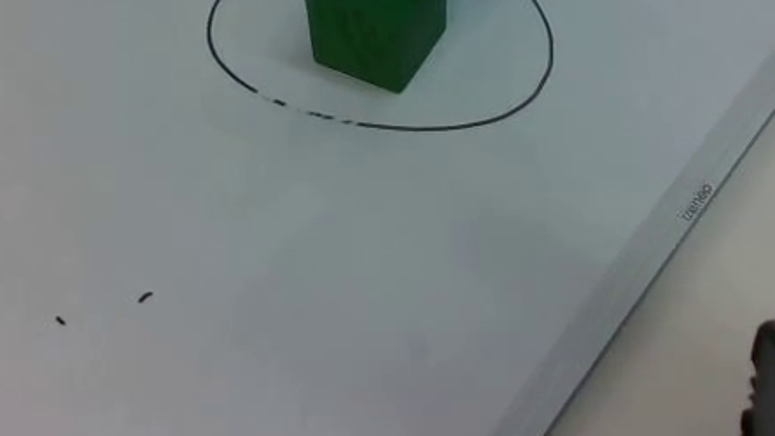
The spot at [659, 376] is zero centimetres above the tabletop.
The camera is thirty-nine centimetres above the tabletop.
